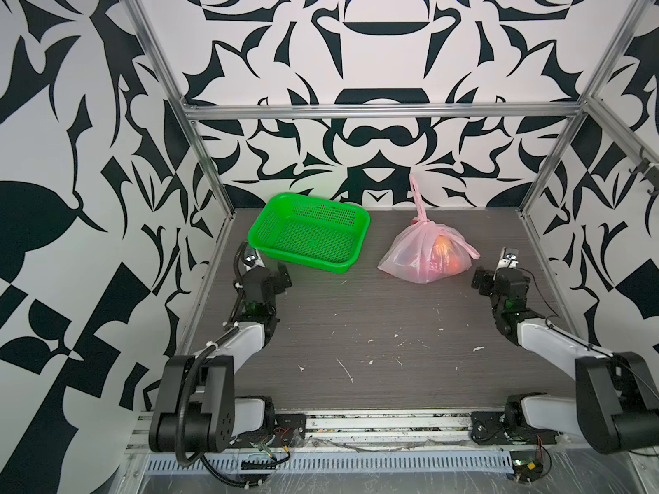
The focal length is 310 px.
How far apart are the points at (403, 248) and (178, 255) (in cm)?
69.9
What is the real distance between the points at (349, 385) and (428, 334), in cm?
26.7
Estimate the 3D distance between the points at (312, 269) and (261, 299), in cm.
38.5
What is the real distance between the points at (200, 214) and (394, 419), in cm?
89.0
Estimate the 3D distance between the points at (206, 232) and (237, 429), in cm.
77.8
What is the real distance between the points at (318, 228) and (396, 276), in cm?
35.0
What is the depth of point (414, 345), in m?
0.895
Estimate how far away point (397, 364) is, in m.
0.864
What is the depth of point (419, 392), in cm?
81.3
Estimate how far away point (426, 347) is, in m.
0.897
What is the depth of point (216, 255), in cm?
116.3
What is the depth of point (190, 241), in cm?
101.3
